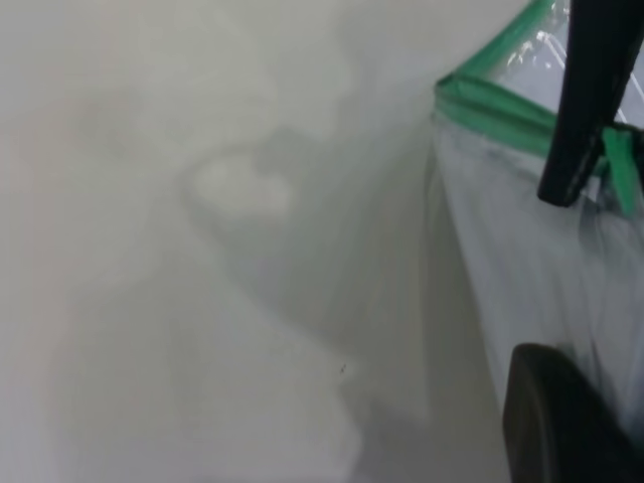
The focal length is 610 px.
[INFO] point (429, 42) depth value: 34.2 cm
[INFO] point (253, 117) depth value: 31.2 cm
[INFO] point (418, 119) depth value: 32.0 cm
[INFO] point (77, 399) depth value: 24.6 cm
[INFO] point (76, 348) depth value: 25.5 cm
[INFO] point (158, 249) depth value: 27.7 cm
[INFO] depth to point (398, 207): 29.7 cm
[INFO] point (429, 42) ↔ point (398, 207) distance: 10.7 cm
